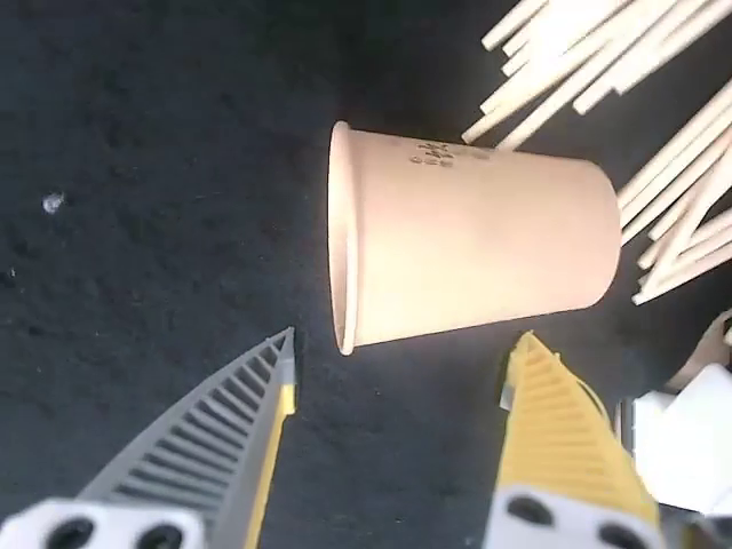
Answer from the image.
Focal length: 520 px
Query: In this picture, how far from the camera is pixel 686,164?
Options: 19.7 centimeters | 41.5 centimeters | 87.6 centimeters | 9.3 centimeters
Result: 19.7 centimeters
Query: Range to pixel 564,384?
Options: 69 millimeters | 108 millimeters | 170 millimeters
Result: 108 millimeters
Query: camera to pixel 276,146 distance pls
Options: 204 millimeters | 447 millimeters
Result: 204 millimeters
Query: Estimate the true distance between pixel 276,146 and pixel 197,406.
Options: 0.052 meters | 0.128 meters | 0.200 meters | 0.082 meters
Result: 0.128 meters
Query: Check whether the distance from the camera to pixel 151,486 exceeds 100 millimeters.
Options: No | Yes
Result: No
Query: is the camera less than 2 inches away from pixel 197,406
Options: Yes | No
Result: No
